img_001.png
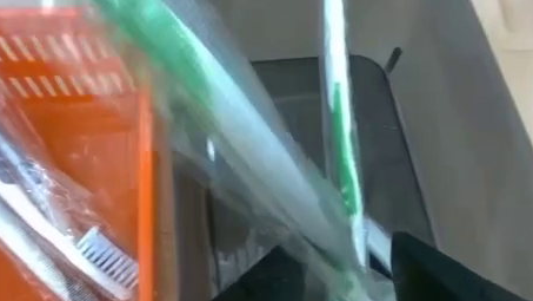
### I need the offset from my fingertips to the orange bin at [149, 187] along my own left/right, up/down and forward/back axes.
70 mm left, 4 mm up and 35 mm forward.

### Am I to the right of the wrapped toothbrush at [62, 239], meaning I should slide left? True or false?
true

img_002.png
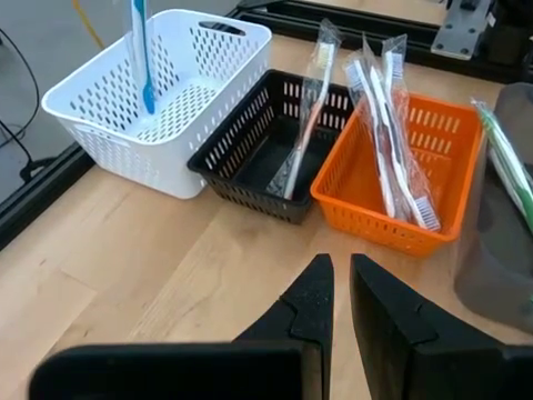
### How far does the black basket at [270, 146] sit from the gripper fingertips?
Looks like 292 mm.

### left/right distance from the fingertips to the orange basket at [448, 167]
Something like 132 mm right.

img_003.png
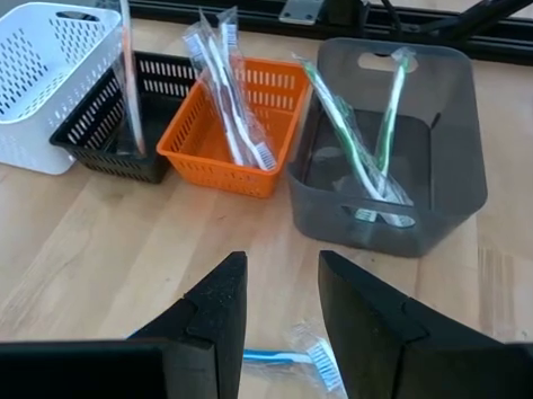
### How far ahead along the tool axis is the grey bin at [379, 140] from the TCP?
The grey bin at [379, 140] is 231 mm ahead.

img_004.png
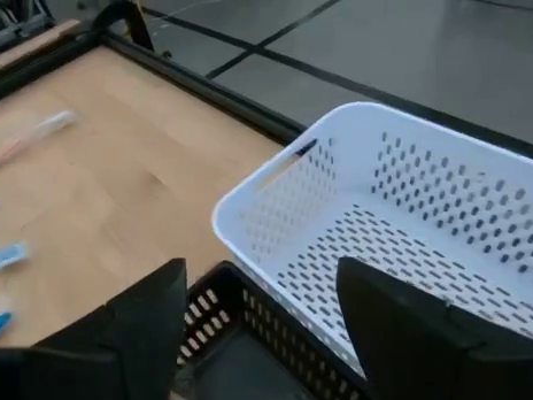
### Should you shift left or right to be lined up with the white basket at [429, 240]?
For the white basket at [429, 240], it's right.

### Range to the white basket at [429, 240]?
267 mm.

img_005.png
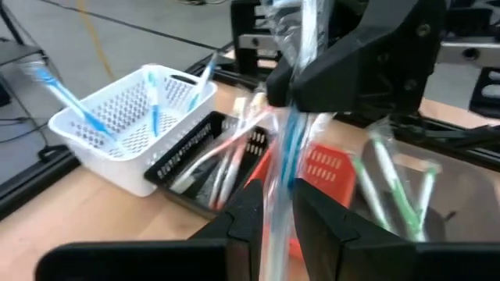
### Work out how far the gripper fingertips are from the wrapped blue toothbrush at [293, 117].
31 mm.

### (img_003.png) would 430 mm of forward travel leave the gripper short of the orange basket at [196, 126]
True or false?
false

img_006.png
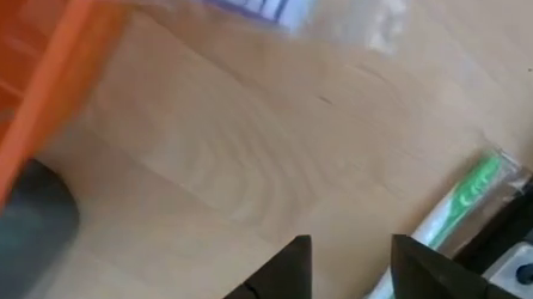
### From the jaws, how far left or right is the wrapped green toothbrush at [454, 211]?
Something like 49 mm right.

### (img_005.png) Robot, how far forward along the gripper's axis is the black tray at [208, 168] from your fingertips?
209 mm forward.

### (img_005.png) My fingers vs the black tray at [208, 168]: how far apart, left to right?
That's 69 mm left.

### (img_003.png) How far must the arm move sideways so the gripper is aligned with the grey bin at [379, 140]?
109 mm right or so.

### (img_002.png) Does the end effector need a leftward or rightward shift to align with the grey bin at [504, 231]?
The grey bin at [504, 231]? right.

